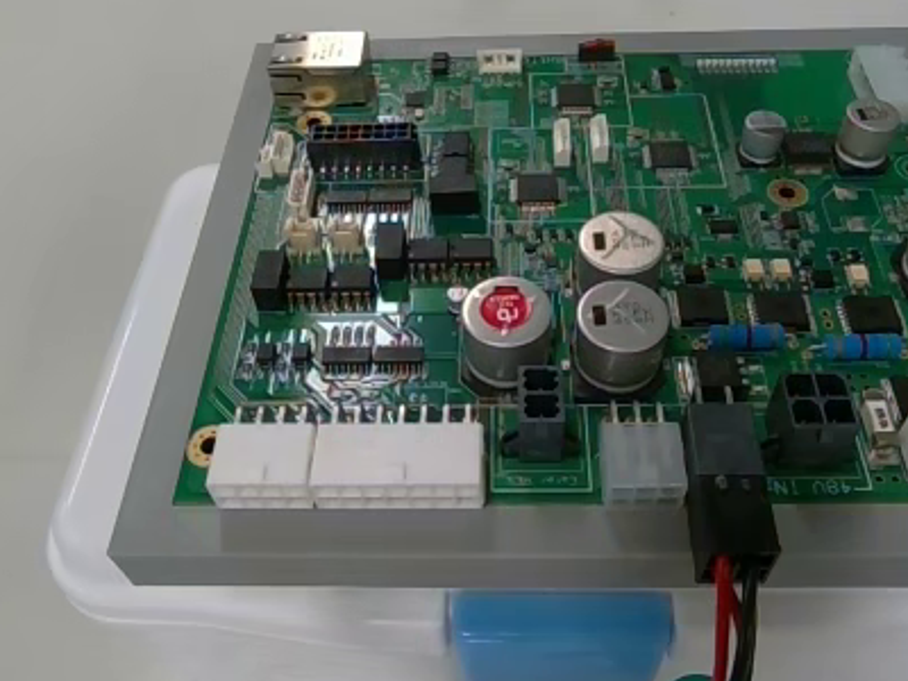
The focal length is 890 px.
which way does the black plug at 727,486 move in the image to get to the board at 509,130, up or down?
up
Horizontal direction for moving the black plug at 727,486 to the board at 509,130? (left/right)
left
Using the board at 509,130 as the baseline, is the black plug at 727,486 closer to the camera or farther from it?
closer
